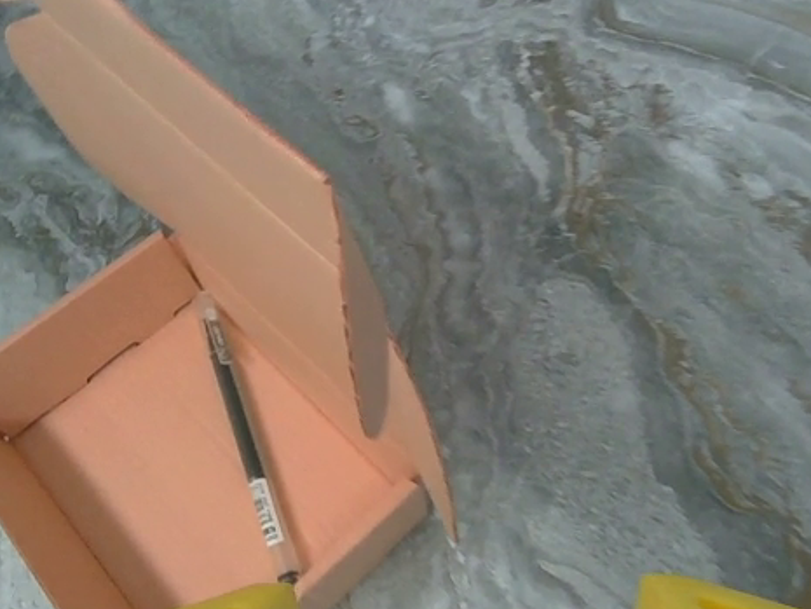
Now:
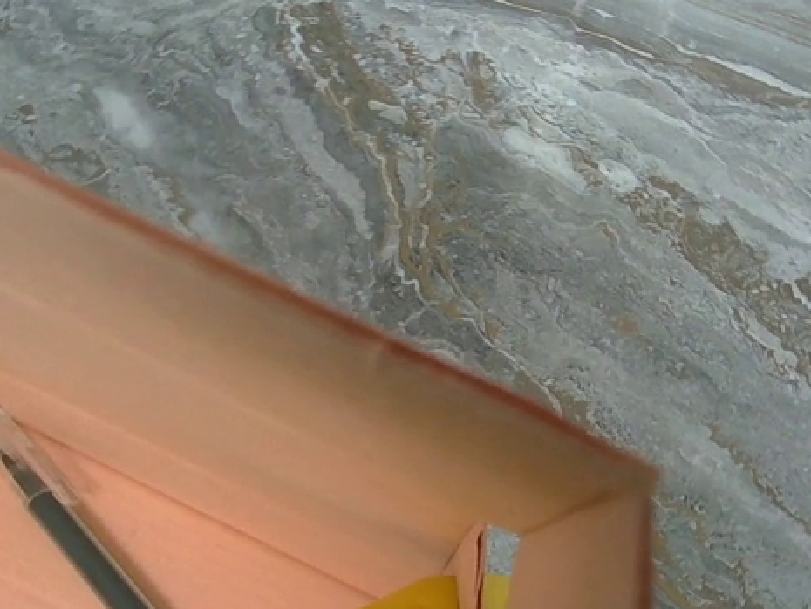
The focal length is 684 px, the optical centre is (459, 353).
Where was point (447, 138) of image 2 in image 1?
[621, 142]
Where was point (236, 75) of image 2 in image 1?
[477, 84]
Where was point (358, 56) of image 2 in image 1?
[567, 79]
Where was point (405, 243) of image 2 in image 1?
[572, 208]
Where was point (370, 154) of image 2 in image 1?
[560, 145]
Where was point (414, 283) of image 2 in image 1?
[572, 235]
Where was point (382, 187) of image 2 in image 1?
[563, 168]
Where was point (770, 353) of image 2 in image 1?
out of view
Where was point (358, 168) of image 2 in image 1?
[549, 154]
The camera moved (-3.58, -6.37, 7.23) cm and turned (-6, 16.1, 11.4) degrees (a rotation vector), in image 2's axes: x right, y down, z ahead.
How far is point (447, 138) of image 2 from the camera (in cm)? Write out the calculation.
Same point in image 1: (621, 142)
Lens distortion: small
Corrected for the turn = (621, 142) rotated by (6, -16.1, -11.4) degrees = (377, 56)
Shift in y = 56 - 138 = -82 px
Pixels from centre = 56 - 353 = -297 px
Depth = (focal length * move down - pixels from centre * move ahead) / shift = (684 * (-6.37) - (-297) * 7.23) / (-82) = (-4357.08 - (-2147.31)) / (-82) = -2209.77 / (-82) = 26.9 cm
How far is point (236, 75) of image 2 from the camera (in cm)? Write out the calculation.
Same point in image 1: (477, 84)
Lens distortion: small
Corrected for the turn = (477, 84) rotated by (6, -16.1, -11.4) degrees = (210, 5)
Shift in y = 5 - 75 = -70 px
Pixels from centre = 5 - 353 = -348 px
Depth = (focal length * move down - pixels from centre * move ahead) / shift = (684 * (-6.37) - (-348) * 7.23) / (-70) = (-4357.08 - (-2516.04)) / (-70) = -1841.04 / (-70) = 26.3 cm
